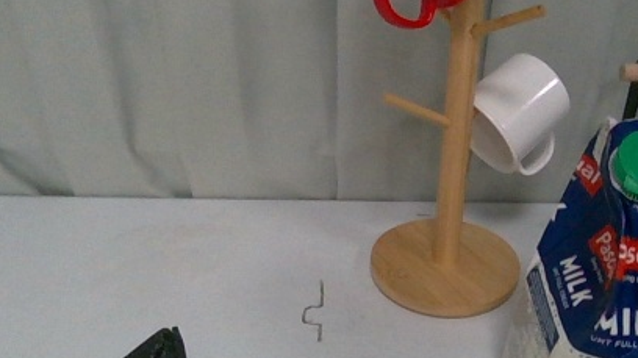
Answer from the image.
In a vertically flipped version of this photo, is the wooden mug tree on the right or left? right
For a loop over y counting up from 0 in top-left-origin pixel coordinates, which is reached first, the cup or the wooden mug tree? the cup
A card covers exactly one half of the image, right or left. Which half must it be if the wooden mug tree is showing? left
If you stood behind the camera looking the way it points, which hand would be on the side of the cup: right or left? right
